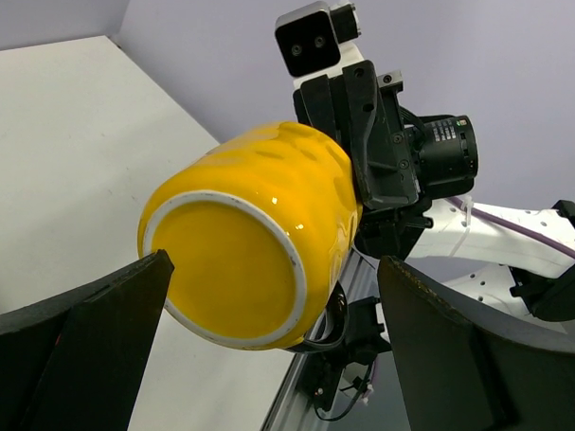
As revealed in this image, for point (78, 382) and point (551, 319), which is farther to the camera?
point (551, 319)

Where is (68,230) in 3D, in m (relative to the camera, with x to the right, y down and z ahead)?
(-0.302, 0.021, 0.507)

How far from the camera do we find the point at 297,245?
12.2 cm

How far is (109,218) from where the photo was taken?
555mm

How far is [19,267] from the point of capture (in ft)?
1.46

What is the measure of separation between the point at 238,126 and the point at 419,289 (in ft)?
2.52

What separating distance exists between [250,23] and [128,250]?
0.48 metres

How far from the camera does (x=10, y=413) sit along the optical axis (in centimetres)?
6.7

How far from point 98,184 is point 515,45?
688mm

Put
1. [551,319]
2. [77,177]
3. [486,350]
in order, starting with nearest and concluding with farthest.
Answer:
[486,350], [551,319], [77,177]

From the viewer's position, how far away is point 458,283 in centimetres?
51.9

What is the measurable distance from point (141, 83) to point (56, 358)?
0.79 metres

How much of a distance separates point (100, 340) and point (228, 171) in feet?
0.22

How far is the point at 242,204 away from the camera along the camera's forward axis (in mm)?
121

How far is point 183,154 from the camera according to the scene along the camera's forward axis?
28.50 inches

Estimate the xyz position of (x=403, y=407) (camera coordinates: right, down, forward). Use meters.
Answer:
(0.222, 0.370, 0.706)

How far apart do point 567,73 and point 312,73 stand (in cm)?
51.6

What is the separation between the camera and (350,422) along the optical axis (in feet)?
2.01

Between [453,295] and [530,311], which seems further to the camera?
[530,311]

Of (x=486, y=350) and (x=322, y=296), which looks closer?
(x=486, y=350)

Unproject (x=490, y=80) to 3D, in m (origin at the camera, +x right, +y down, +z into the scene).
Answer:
(0.336, -0.223, 0.611)

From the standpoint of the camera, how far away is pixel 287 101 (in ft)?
2.49

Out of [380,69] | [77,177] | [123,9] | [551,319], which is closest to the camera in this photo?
[551,319]
